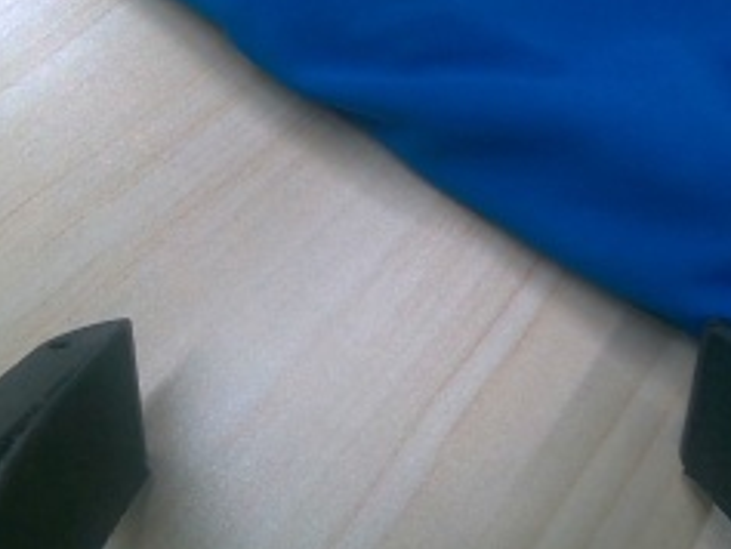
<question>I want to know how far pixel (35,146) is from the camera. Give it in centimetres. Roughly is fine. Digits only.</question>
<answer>13</answer>
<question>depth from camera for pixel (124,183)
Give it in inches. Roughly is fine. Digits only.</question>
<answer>5</answer>
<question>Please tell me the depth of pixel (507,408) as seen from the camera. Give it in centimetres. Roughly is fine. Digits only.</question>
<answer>11</answer>
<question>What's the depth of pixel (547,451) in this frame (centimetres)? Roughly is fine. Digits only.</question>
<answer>10</answer>
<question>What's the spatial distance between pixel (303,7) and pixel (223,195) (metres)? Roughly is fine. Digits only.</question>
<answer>0.04</answer>
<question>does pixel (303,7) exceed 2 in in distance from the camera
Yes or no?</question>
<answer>Yes.</answer>
